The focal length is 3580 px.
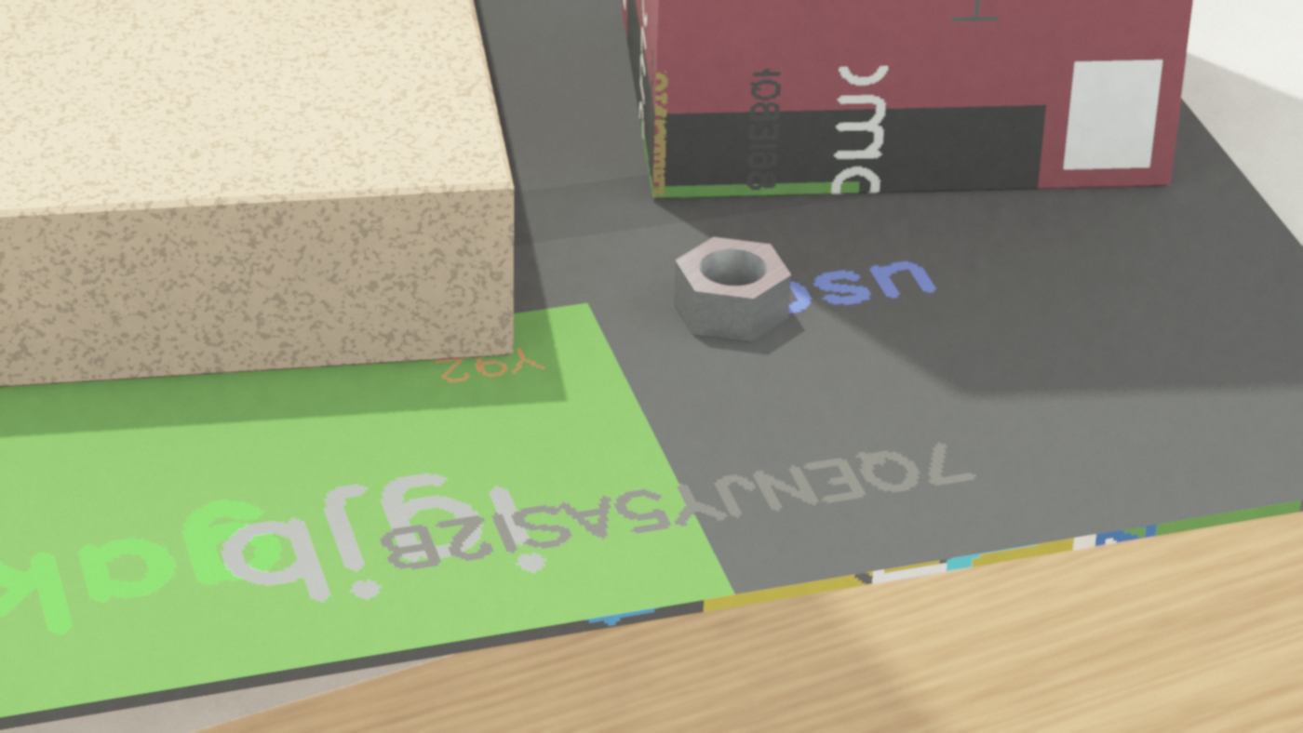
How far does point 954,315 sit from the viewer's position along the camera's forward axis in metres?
0.57

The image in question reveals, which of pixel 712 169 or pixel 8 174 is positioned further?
pixel 712 169

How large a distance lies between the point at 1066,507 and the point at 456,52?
124mm

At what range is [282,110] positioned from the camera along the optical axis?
0.56m

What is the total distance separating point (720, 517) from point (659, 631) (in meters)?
1.49

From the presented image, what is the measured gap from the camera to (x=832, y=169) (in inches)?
23.46

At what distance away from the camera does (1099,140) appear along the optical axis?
59.7 cm

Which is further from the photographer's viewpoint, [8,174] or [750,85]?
[750,85]

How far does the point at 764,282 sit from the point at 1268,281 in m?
0.09

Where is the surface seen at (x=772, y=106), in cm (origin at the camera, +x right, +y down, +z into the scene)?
(2.0, -4.3, 58.8)

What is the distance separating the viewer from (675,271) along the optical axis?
567mm

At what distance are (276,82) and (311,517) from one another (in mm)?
78

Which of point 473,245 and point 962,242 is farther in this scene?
point 962,242

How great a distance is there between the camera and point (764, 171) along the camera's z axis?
595 millimetres

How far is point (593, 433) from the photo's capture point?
542mm

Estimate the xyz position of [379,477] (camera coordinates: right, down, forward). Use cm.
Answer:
(-4.0, 1.6, 53.1)

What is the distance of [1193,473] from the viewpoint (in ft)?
1.76
